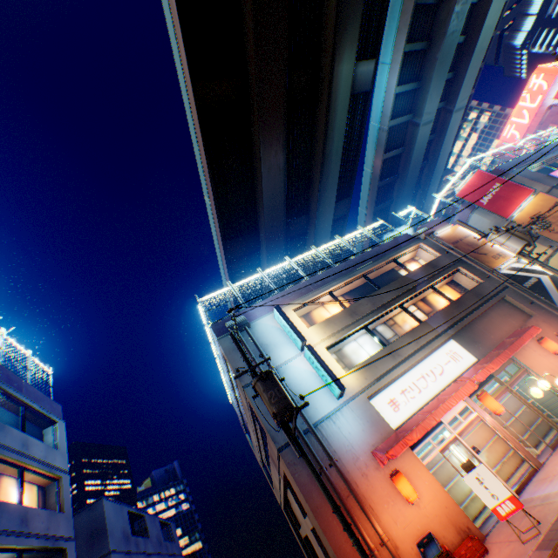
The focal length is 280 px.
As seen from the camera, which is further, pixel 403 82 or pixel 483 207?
pixel 403 82

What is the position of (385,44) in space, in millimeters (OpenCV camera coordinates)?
(10007, -21934, 26141)

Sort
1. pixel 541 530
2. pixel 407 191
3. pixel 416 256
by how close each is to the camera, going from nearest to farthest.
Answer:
pixel 541 530 < pixel 416 256 < pixel 407 191

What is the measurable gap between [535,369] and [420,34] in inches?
1149

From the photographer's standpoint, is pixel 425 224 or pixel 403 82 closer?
pixel 425 224

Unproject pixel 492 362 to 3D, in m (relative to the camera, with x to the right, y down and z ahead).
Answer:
(9.47, 3.70, 12.39)

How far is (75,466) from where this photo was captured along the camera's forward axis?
211 ft

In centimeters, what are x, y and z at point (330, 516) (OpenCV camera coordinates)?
(177, 809, 950)

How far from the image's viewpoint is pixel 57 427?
1548 cm

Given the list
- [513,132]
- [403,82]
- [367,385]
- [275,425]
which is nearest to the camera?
[275,425]

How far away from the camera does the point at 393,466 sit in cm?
1051

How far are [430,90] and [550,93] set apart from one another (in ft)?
151

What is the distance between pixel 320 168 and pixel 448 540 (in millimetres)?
27176

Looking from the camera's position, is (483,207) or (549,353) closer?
(549,353)

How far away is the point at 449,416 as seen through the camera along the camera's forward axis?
39.1 ft

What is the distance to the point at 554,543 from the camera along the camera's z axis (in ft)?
21.0

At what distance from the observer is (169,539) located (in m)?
27.6

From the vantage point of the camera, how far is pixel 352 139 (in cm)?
3019

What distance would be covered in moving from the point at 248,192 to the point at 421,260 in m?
16.4

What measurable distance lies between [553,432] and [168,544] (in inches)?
1220

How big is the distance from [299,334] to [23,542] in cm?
1279

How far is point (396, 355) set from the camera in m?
13.8

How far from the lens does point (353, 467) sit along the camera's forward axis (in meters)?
10.5
